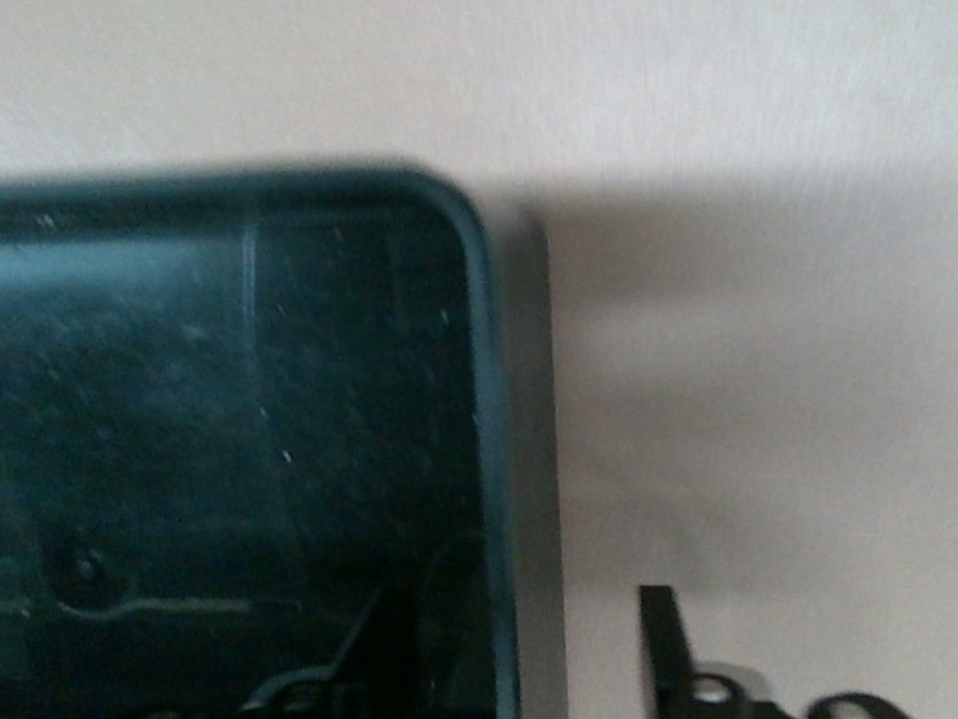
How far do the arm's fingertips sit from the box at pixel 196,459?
10.5 cm
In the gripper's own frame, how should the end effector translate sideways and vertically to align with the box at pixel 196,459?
9.1 cm left and 2.3 cm up
